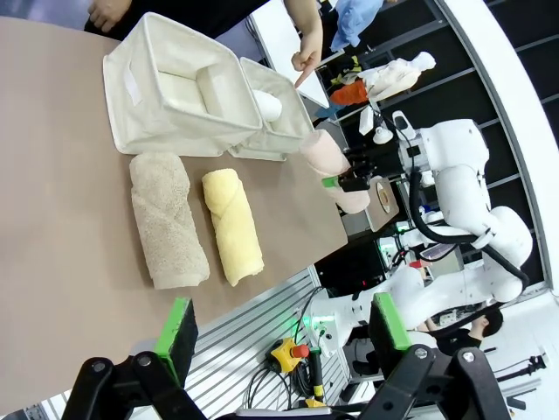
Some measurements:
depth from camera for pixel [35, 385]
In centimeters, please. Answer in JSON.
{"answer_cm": 25.1}
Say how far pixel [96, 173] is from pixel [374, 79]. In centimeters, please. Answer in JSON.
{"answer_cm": 294.1}
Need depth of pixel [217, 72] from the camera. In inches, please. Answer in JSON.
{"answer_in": 26.3}
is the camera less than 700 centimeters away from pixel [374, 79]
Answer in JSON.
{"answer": true}
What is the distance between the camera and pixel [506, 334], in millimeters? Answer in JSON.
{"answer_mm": 2879}
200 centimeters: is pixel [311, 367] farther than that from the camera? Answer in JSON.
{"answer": false}
